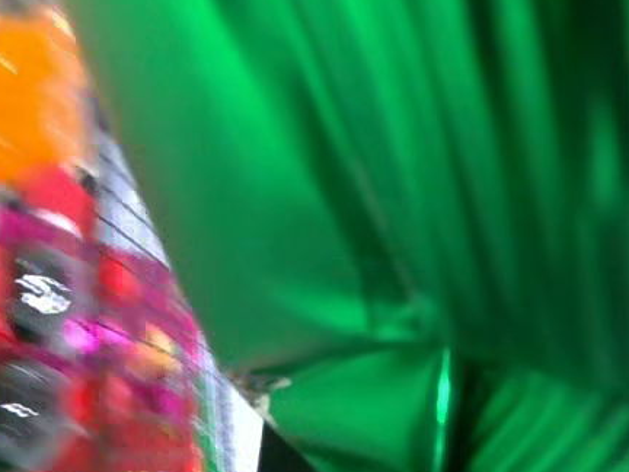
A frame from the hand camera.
viewer distance to pixel <436, 15> - 3.1 inches
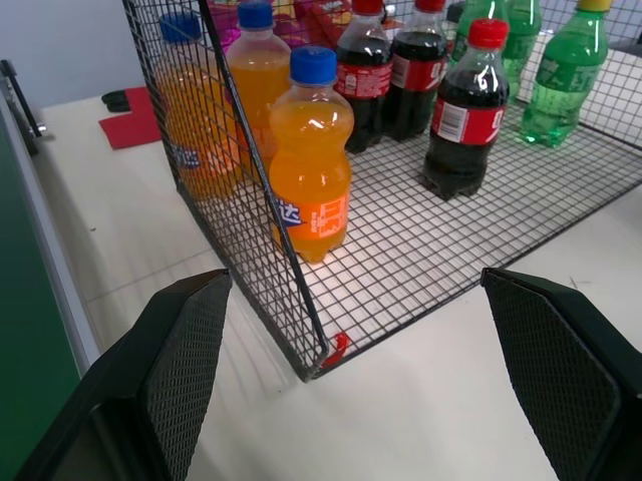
viewer distance to pixel <1, 164> - 11.8 inches
